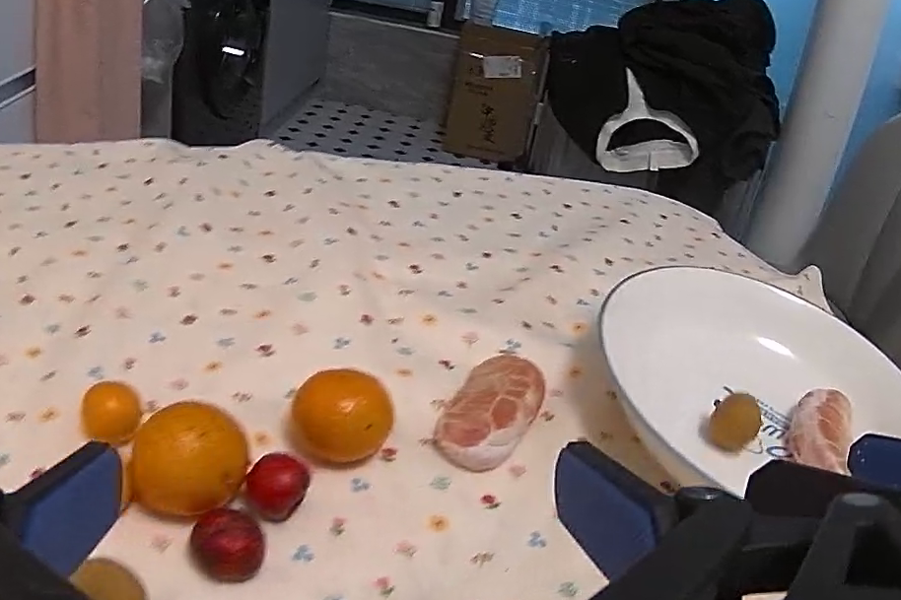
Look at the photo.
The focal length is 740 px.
> open gripper how much for the larger orange seen at column 192, row 452? Report lengths in cm. A rough figure will do. Digits only.
4
> Between the white plate and the small red fruit seen at column 275, row 483, which is further from where the shot was taken?
white plate
> I'm wondering how far the larger orange seen at column 192, row 452 is from the white plate seen at column 685, row 336. Report lengths in cm. A rough figure will do. Digits only.
28
